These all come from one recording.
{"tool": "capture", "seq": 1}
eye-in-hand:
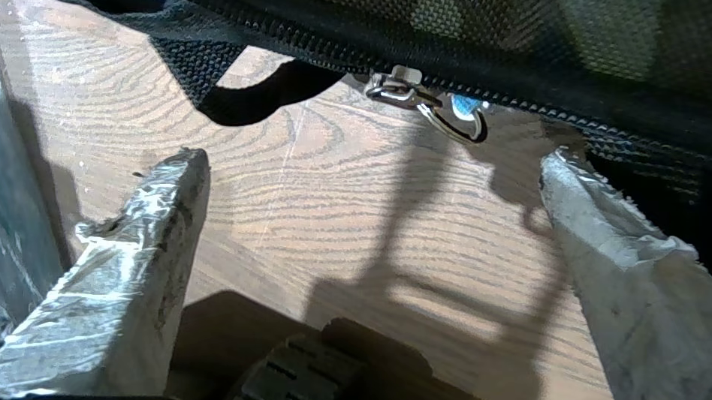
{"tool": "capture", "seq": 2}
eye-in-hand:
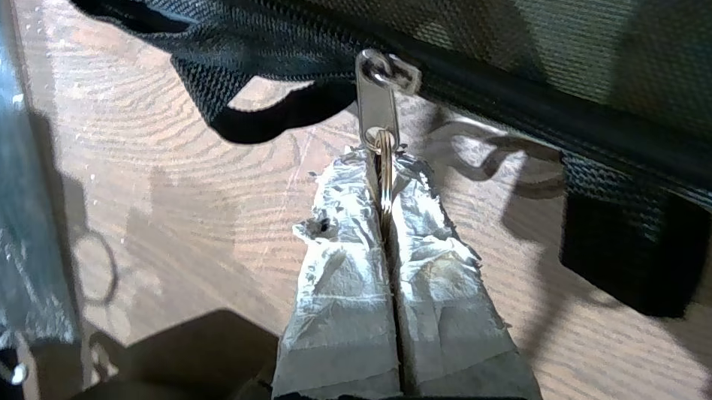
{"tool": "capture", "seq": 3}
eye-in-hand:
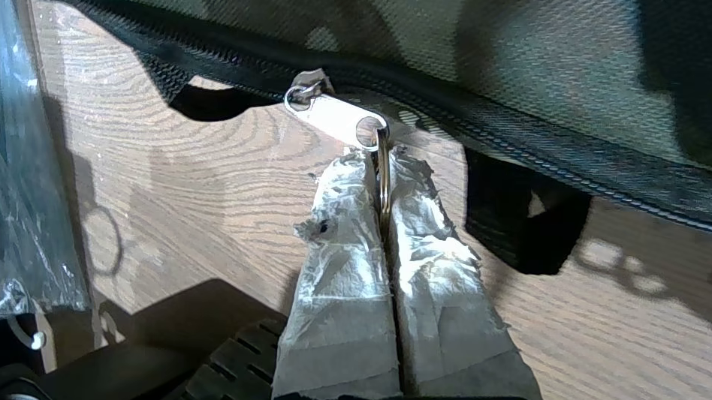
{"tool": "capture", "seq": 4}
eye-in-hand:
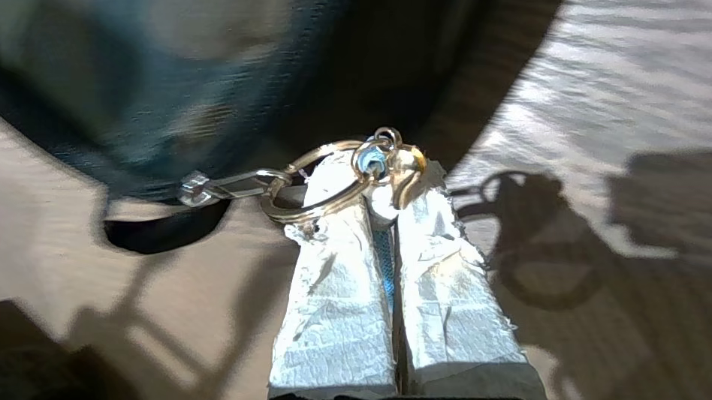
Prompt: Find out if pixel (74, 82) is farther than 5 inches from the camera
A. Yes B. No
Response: A

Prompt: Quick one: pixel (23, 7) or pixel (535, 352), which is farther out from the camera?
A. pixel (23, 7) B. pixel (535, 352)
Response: B

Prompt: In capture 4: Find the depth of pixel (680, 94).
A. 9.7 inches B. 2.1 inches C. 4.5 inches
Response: A

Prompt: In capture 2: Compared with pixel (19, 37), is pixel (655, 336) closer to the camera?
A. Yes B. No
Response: A

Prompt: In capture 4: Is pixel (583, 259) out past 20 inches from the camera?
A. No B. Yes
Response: A

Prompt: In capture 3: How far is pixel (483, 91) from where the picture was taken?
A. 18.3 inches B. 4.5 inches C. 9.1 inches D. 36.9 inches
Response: B

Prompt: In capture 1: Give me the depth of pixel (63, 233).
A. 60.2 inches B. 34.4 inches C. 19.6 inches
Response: C

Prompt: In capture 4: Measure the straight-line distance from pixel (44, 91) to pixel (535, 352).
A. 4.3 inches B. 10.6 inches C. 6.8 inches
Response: B

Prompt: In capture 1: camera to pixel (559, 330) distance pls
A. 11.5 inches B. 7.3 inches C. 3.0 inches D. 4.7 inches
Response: A

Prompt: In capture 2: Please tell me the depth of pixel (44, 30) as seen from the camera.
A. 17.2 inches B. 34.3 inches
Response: A

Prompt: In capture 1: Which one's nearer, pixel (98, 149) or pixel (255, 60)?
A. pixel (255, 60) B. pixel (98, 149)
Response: A

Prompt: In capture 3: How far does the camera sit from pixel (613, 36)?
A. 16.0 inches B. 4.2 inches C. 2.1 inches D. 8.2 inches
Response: B

